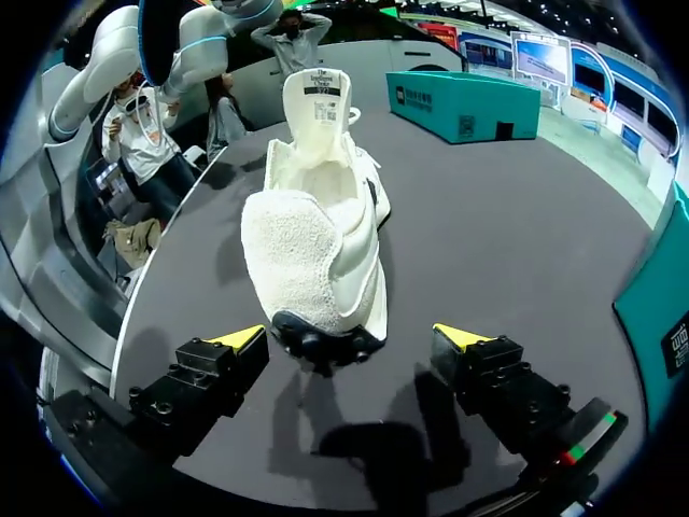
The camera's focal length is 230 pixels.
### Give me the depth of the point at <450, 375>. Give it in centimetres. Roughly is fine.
The depth is 8 centimetres.

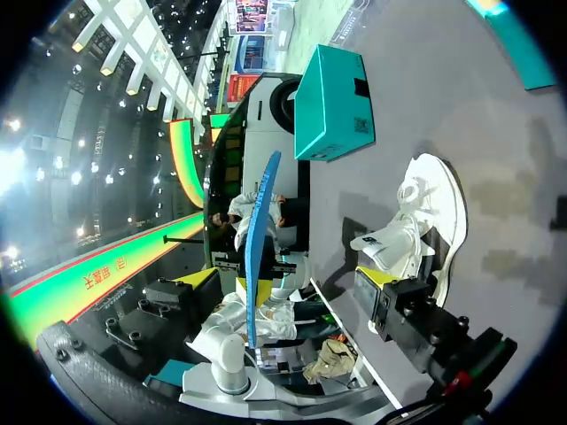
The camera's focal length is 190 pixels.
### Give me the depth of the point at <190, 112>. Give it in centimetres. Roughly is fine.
The depth is 589 centimetres.

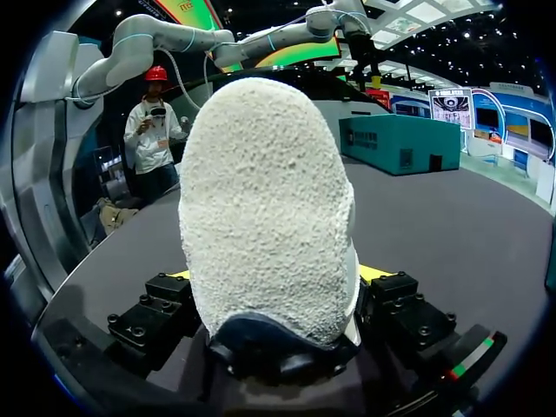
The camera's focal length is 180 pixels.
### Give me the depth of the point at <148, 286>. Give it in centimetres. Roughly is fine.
The depth is 6 centimetres.

